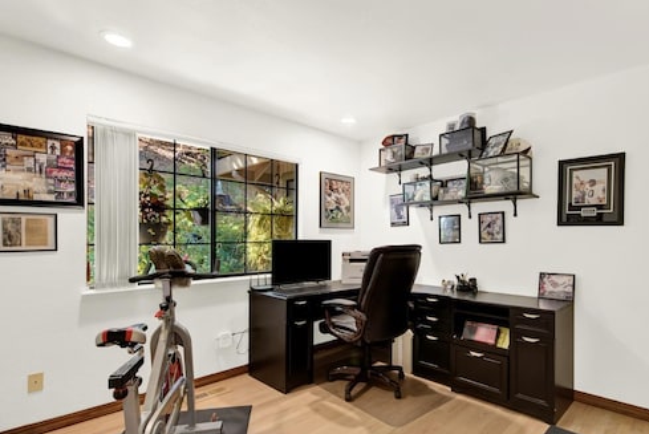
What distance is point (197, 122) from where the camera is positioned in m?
3.28

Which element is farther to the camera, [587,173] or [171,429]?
[587,173]

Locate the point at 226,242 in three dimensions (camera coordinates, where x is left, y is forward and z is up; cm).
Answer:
(90, 347, -25)

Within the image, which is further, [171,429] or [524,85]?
[524,85]

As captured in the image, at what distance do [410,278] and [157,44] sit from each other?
7.91ft

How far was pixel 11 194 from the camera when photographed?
245 centimetres

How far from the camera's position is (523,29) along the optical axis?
2.17 m

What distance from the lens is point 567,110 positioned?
9.42ft

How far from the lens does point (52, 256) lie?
8.38ft

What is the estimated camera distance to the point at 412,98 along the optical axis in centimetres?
326

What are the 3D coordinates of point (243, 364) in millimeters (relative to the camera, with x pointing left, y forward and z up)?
(748, 3398, -1390)

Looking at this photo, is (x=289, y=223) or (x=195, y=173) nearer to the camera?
(x=195, y=173)

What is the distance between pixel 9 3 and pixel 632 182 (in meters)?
4.03

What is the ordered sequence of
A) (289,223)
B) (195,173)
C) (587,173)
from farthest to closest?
1. (289,223)
2. (195,173)
3. (587,173)

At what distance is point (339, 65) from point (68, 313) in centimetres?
255

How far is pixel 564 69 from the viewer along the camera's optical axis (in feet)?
8.61

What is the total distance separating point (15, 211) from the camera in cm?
246

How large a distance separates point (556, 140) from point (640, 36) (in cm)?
89

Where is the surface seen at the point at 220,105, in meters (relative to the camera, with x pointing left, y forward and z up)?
(0.92, 3.43, 0.99)

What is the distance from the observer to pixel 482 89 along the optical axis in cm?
302

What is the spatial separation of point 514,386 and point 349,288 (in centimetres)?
161

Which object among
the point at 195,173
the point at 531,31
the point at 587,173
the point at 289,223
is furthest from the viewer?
the point at 289,223

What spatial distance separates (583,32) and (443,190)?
5.65 feet
